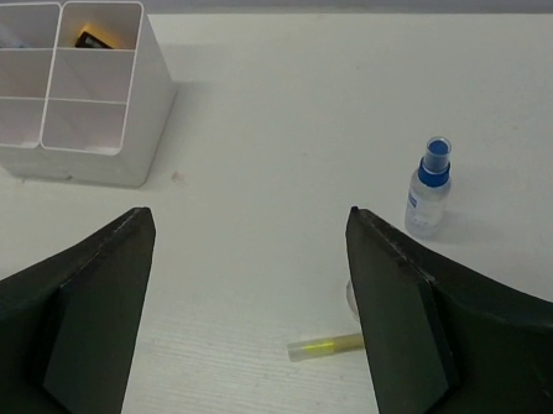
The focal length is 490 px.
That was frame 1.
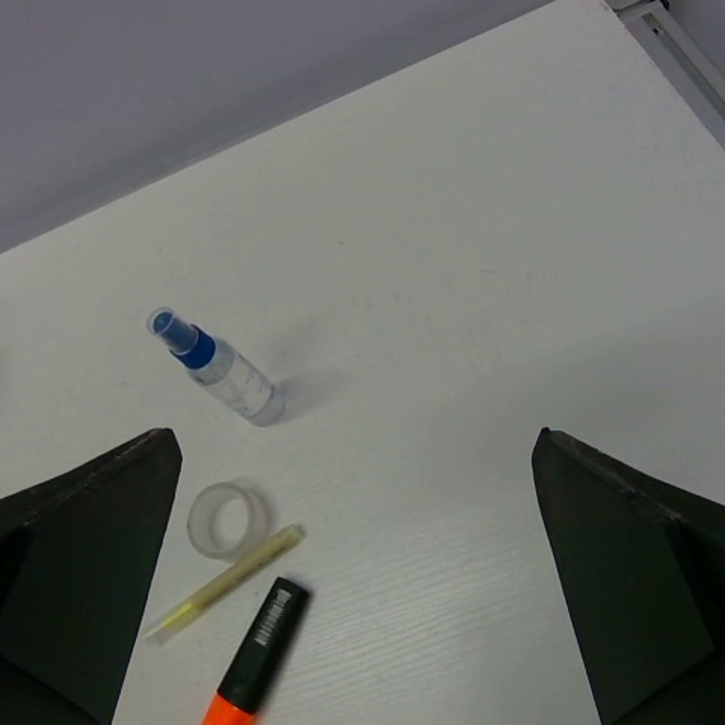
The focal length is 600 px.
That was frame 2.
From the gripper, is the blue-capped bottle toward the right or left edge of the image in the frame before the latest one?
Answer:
right
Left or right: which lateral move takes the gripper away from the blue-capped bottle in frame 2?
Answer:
right
